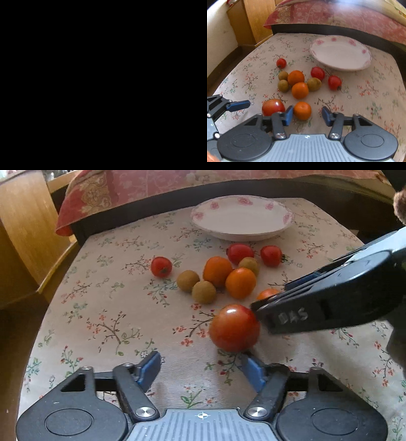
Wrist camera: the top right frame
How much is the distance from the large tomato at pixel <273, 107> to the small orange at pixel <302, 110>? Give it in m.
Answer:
Just about 0.049 m.
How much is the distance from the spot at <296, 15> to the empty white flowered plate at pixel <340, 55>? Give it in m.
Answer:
Just about 0.297 m.
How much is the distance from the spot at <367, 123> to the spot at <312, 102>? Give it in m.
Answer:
Just about 0.125 m.
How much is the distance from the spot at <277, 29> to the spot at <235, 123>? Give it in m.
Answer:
Just about 0.482 m.
